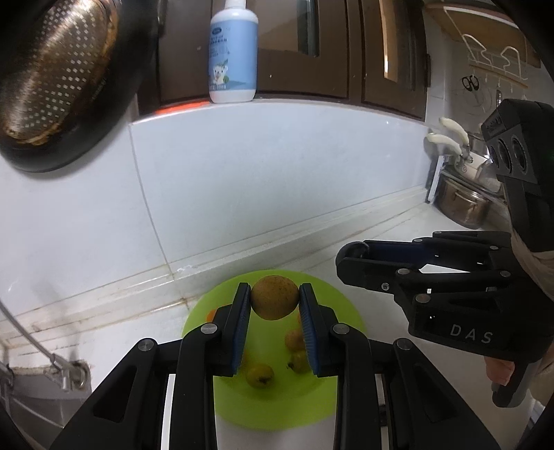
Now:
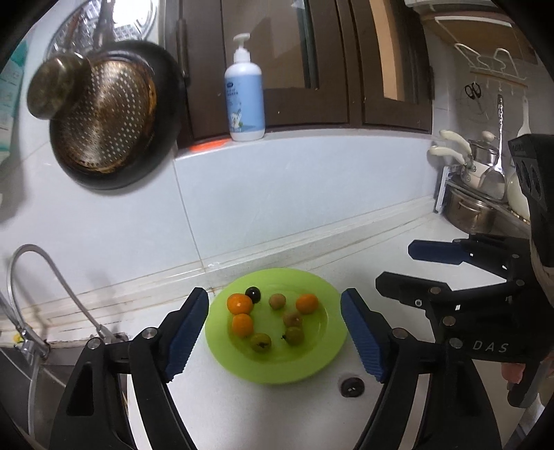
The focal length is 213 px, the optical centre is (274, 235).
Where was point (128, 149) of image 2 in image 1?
[68, 106]
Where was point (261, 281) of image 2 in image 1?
hidden
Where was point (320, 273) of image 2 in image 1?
[318, 273]
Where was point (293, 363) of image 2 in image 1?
[307, 397]
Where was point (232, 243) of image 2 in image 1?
[207, 240]
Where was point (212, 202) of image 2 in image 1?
[181, 184]
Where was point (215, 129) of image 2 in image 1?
[190, 91]
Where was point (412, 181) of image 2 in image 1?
[409, 168]
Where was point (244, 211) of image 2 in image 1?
[224, 197]
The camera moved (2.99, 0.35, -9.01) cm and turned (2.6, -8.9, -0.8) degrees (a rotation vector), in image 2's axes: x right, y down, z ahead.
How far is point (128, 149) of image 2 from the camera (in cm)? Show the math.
Same point in image 1: (68, 106)
Lens distortion: too large to triangulate
Estimated depth ≈ 20.5 cm
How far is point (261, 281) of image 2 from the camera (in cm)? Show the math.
Same point in image 1: hidden, so can't triangulate
Estimated depth ≈ 37.7 cm
